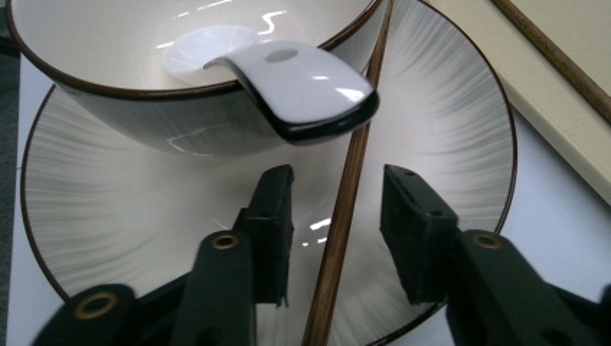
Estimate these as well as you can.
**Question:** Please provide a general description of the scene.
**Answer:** A pale bowl with a dark brown rim rests on a similarly rimmed plate, and a glossy white spoon with a dark underside leans over the edge of the bowl. A slender brown chopstick lies across the plate between two black gripper jaws. Another brown stick is visible on a cream-coloured surface at the upper right.

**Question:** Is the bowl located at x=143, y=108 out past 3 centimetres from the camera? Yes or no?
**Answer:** yes

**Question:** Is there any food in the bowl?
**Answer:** No, there is no food.

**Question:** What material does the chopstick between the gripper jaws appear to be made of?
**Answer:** It appears to be wood.

